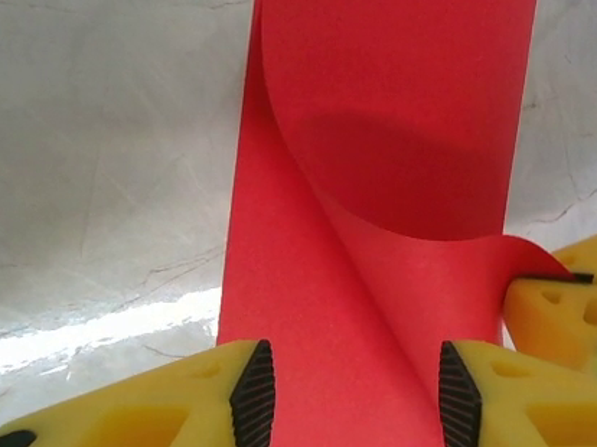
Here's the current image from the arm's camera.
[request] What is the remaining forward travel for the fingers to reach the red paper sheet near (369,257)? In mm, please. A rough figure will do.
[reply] 50 millimetres
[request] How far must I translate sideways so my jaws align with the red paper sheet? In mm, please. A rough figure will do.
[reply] Right: 4 millimetres
